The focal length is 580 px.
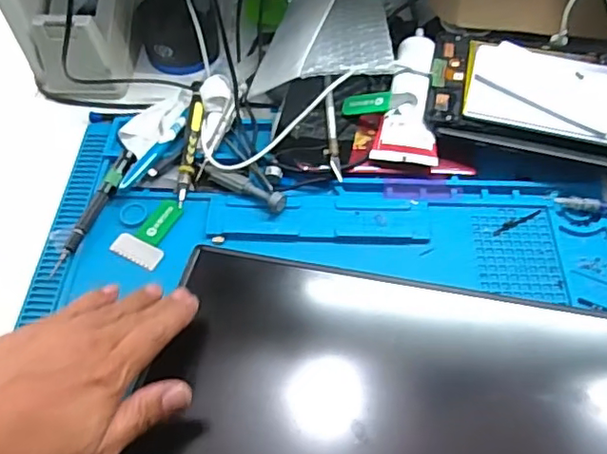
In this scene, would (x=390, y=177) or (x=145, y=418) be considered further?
(x=390, y=177)

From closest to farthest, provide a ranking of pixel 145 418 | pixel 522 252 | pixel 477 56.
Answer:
pixel 145 418
pixel 522 252
pixel 477 56

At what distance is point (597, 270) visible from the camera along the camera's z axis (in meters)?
0.471

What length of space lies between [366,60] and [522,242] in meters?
0.208

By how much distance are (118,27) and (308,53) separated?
209 millimetres

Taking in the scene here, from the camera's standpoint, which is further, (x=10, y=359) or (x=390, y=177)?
(x=390, y=177)

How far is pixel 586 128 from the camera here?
487 millimetres

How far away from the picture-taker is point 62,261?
0.485 metres

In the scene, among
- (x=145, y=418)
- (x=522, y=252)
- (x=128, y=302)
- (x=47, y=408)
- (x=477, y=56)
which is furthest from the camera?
(x=477, y=56)

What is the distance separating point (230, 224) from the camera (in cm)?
49.9

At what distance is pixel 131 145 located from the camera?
0.552 meters

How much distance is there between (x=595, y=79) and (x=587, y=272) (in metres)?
0.179

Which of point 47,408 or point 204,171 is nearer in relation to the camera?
point 47,408

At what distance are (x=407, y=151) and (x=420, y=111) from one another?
0.039m

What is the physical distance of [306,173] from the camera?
0.523m

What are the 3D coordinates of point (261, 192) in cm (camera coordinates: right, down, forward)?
(-3.6, -3.0, 50.1)

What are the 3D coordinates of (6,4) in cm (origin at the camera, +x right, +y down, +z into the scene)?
(-27.3, -20.5, 53.7)

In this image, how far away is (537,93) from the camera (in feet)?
1.681

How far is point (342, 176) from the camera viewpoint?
1.691 ft

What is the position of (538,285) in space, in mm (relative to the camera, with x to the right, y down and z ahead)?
(188, 47, 467)

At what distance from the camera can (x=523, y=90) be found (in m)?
0.515

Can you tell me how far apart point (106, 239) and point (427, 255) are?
0.272 meters

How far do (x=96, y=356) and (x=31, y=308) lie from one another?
146 mm
